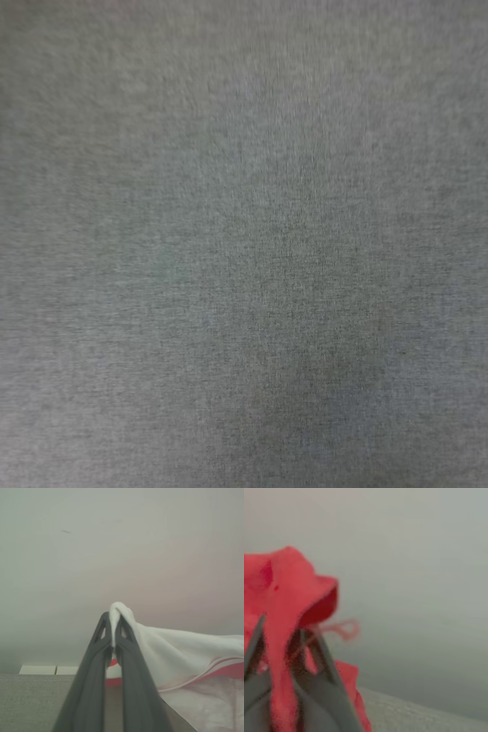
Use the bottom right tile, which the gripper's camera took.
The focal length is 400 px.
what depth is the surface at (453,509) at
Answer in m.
0.298m
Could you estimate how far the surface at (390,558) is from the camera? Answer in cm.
33.5cm
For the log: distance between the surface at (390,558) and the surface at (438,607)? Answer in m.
0.069m
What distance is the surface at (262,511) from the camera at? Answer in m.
0.308m
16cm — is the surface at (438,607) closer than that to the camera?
nope
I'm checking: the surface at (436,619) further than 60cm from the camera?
nope
